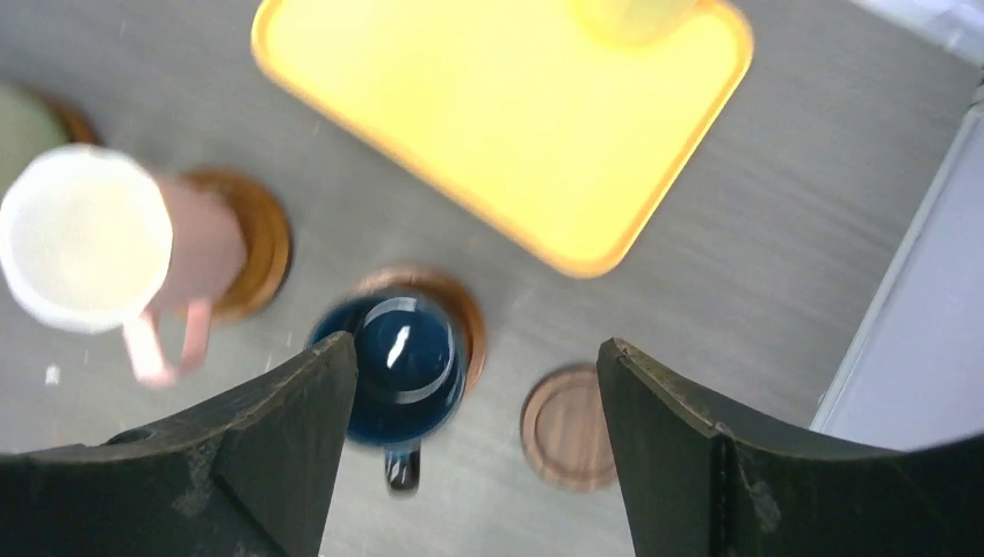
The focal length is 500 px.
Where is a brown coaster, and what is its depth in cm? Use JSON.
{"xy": [463, 304], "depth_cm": 35.7}
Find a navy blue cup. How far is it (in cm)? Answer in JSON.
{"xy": [399, 367], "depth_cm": 30.5}
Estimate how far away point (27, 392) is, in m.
0.355
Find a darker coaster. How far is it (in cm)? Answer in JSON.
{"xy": [568, 424], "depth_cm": 36.5}
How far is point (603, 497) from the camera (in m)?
0.369
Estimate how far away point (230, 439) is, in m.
0.076
